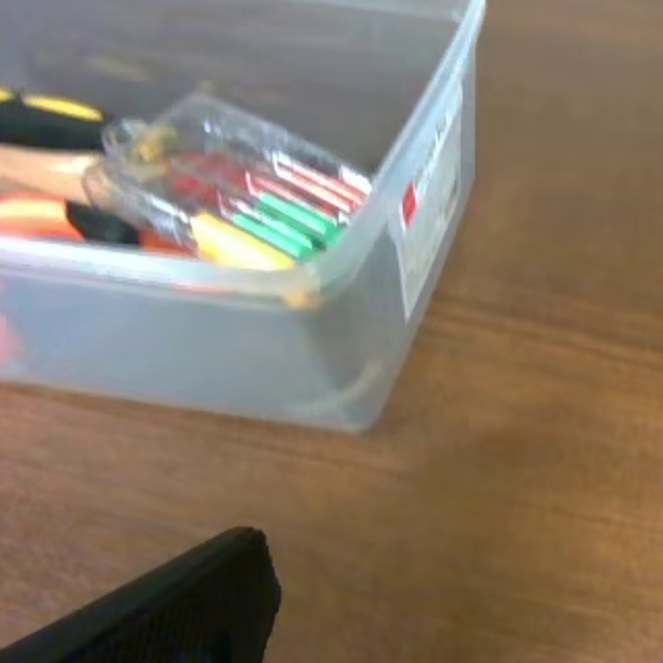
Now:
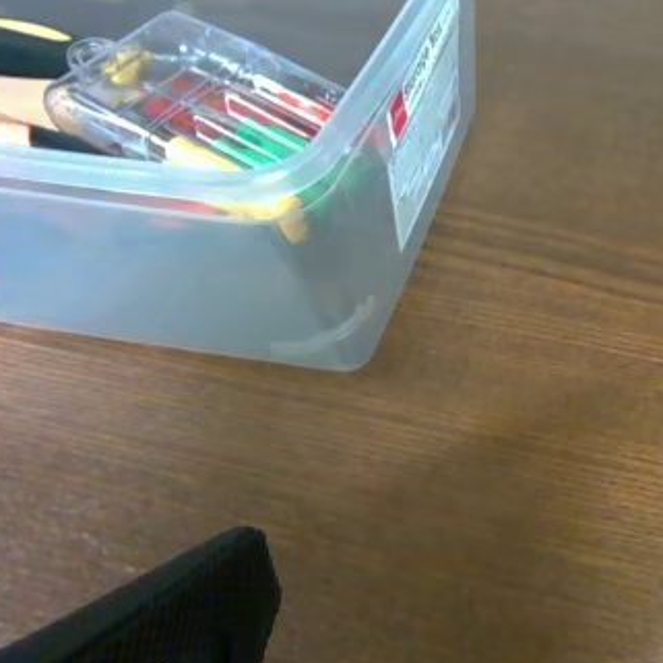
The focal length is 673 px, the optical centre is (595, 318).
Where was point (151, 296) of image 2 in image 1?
[179, 363]
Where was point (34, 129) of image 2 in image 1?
[69, 204]
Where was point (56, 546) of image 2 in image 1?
[85, 596]
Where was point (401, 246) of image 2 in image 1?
[407, 315]
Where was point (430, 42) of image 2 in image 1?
[437, 134]
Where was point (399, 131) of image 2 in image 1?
[409, 217]
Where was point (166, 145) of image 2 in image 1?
[192, 221]
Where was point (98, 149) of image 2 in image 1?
[130, 227]
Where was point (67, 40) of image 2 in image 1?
[99, 119]
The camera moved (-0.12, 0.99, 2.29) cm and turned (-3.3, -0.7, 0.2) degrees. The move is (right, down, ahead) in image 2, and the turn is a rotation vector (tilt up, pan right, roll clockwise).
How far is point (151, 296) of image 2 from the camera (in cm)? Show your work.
In image 1: (179, 363)
Lens distortion: small
Corrected for the turn = (179, 363) rotated by (3.3, 0.7, -0.2) degrees = (191, 325)
Disparity in x = 191 - 151 = 40 px
Pixels from centre = 191 - 595 = -404 px
Depth = (focal length * move right - pixels from centre * move ahead) / disparity = (673 * (-0.12) - (-404) * 2.29) / 40 = (-80.76 - (-925.16)) / 40 = 844.4 / 40 = 21.1 cm
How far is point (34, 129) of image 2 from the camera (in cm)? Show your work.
In image 1: (69, 204)
Lens distortion: too large to triangulate
Depth by eye ≈ 27.7 cm
